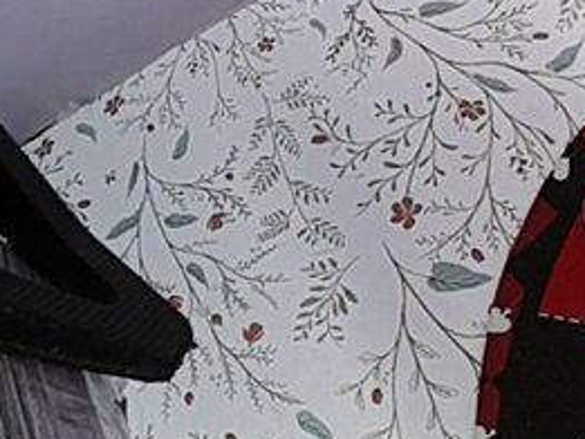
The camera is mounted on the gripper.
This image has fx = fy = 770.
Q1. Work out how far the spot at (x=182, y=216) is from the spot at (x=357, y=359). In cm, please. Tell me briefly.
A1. Just about 15.4 cm.

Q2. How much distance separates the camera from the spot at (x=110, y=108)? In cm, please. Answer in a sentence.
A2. It's 55.1 cm away.

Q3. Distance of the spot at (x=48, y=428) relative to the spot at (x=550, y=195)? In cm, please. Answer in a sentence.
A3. It comes to 33.1 cm.

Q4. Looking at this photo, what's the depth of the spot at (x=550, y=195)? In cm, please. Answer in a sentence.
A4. It's 38.5 cm away.

